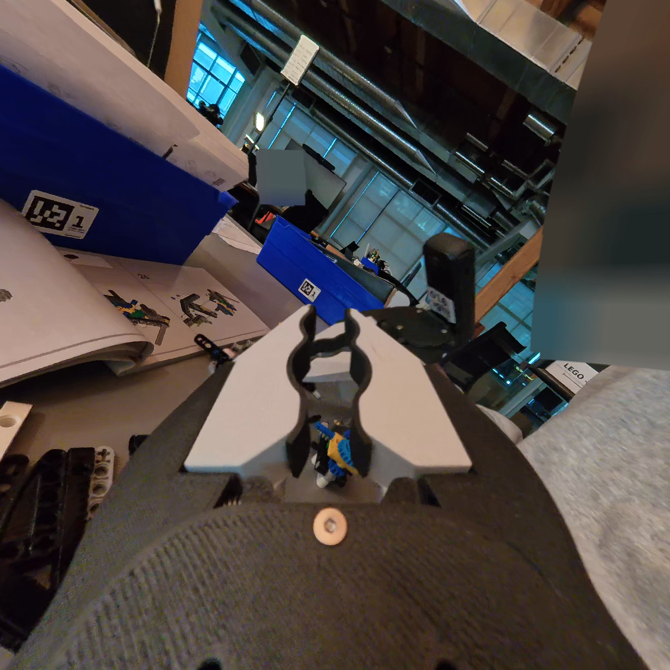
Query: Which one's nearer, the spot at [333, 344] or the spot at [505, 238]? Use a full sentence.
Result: For the spot at [333, 344] versus the spot at [505, 238], closer to the camera is the spot at [333, 344].
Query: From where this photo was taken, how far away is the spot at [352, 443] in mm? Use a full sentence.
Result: From the look of it, the spot at [352, 443] is 81 mm from the camera.
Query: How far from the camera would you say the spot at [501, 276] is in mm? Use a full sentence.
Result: In this image, the depth of the spot at [501, 276] is roughly 2624 mm.
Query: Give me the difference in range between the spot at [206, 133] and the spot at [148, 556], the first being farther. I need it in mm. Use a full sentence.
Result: From the viewpoint, the spot at [206, 133] is farther than the spot at [148, 556] by approximately 194 mm.
